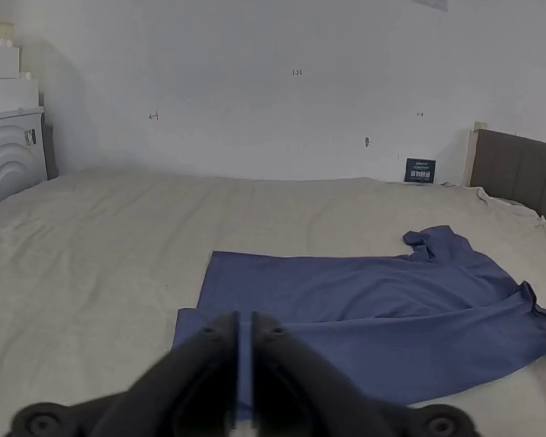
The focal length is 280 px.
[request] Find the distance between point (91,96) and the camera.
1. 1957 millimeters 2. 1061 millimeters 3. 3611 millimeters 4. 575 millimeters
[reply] 2
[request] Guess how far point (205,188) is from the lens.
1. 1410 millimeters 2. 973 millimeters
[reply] 2
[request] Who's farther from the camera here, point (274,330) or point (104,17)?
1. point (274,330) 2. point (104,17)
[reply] 2
